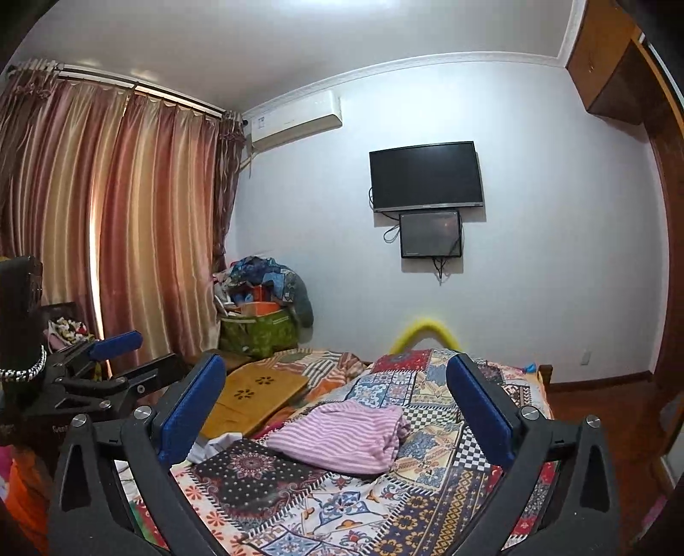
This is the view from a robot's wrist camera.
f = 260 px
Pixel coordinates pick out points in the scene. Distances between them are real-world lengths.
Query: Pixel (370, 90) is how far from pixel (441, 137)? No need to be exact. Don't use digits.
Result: seventy-one centimetres
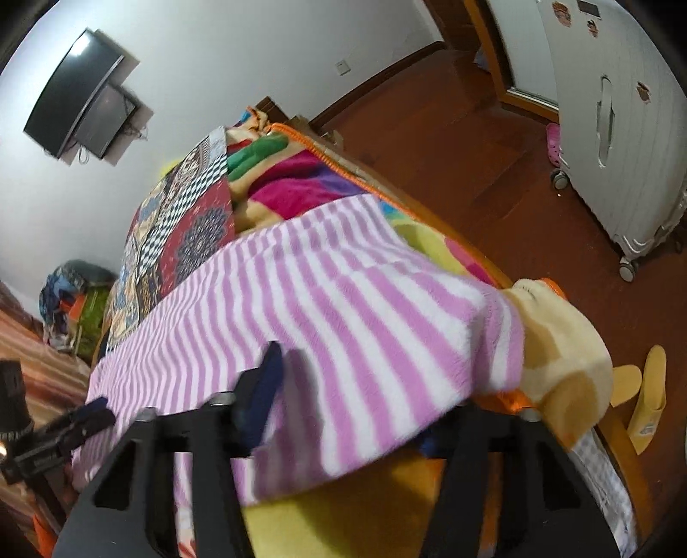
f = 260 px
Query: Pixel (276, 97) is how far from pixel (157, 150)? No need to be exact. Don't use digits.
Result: seventy-nine centimetres
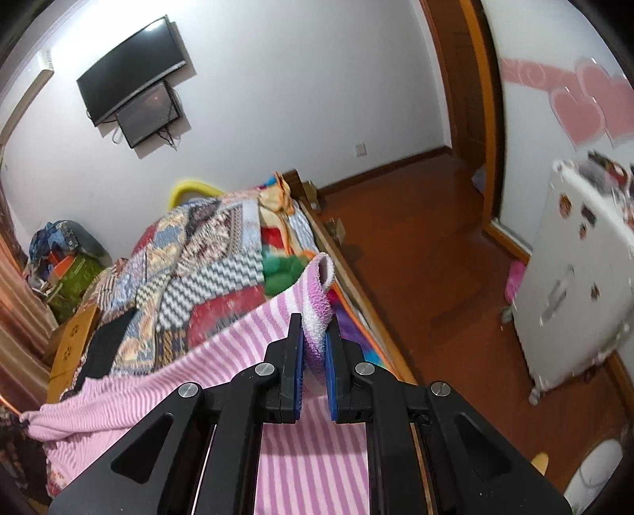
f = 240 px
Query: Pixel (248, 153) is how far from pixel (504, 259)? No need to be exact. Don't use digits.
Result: one hundred fifty-seven centimetres
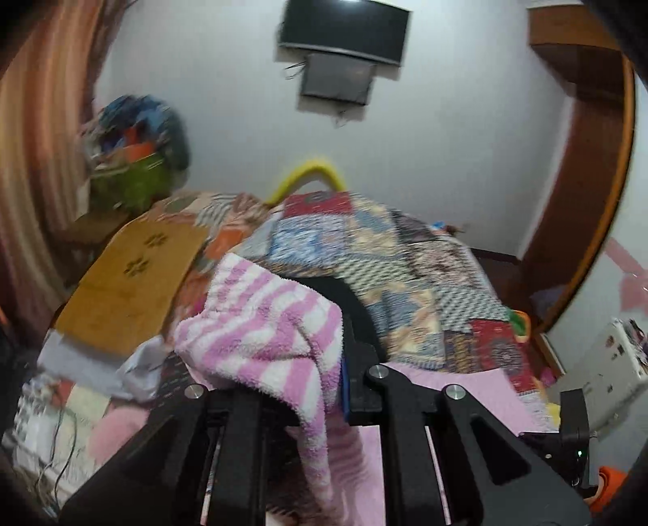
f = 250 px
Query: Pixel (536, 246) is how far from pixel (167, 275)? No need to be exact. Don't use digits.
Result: two hundred sixty-six centimetres
